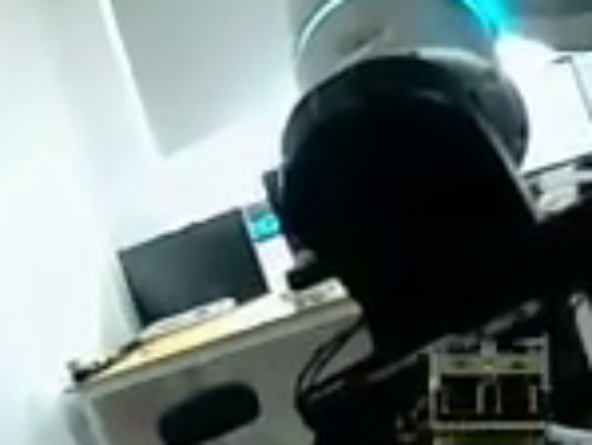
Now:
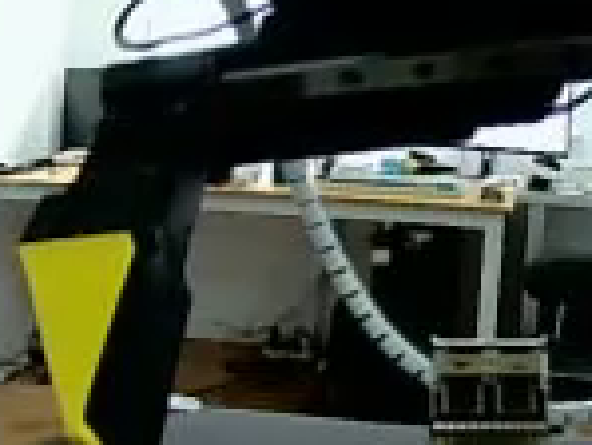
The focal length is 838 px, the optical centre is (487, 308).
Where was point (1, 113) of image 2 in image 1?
[77, 319]
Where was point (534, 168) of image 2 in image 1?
[577, 176]
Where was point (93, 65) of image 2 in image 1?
[139, 247]
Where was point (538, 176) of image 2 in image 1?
[583, 181]
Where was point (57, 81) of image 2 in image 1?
[114, 268]
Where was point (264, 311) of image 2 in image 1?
hidden
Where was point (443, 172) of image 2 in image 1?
hidden
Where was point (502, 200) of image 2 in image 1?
hidden
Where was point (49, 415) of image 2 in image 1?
out of view
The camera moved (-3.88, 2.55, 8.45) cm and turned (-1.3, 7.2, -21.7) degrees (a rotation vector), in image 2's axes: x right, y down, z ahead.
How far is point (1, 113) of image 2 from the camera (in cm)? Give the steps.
In image 1: (77, 319)
Lens distortion: too large to triangulate
Depth ≈ 254.7 cm
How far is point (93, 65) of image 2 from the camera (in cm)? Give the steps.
In image 1: (139, 247)
Lens distortion: too large to triangulate
Depth ≈ 294.9 cm
